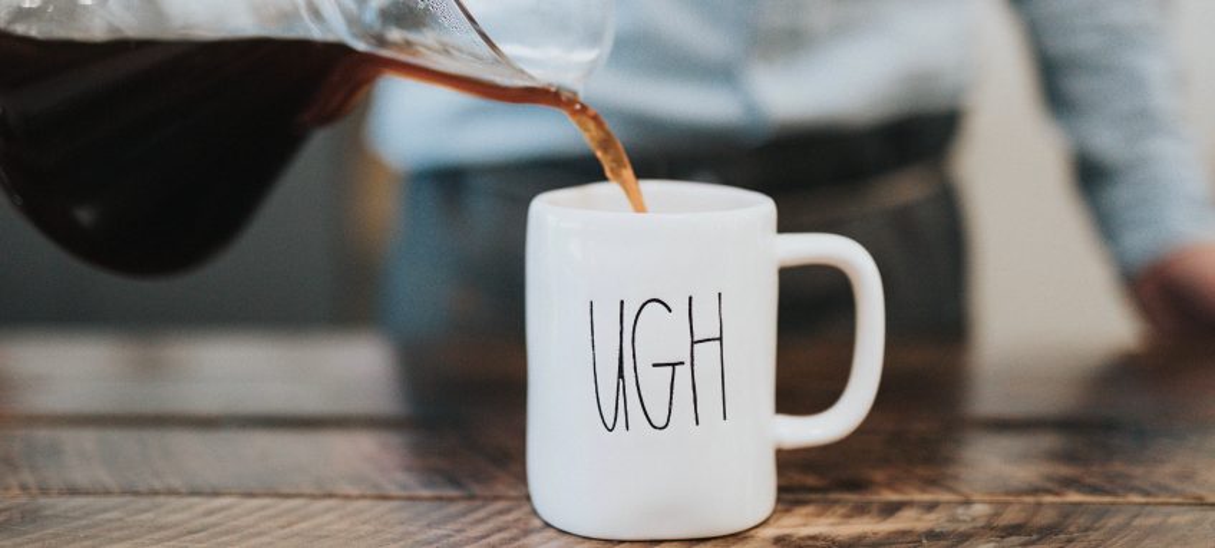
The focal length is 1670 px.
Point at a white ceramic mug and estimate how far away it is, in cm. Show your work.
Location: (670, 359)
Edge pixels: (630, 537), (710, 187)
Size in the image = sqrt((710 - 630)**2 + (537 - 187)**2) = 359 px
Actual size ~ 12.3 cm
Depth = focal length * actual size / size in the image = 1670 * 12.3 / 359 = 57.2 cm
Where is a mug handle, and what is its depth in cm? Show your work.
Location: (861, 349)
Edge pixels: (835, 441), (844, 237)
Size in the image = sqrt((844 - 835)**2 + (441 - 237)**2) = 204 px
Actual size ~ 7.2 cm
Depth = focal length * actual size / size in the image = 1670 * 7.2 / 204 = 58.9 cm
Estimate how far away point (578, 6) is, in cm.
56.7
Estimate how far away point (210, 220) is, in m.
0.647
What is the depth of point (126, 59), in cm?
57.2
